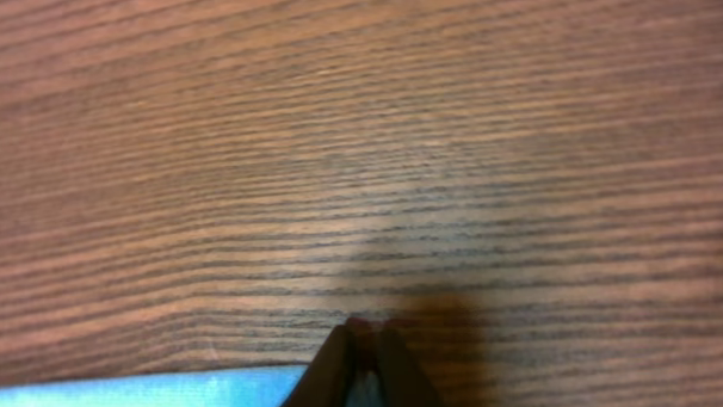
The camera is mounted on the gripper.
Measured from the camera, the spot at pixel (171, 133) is 4.9 inches away.
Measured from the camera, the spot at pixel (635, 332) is 3.7 inches away.
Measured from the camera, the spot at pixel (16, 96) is 5.3 inches away.
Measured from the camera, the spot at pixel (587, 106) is 4.4 inches away.
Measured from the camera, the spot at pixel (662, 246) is 3.9 inches away.
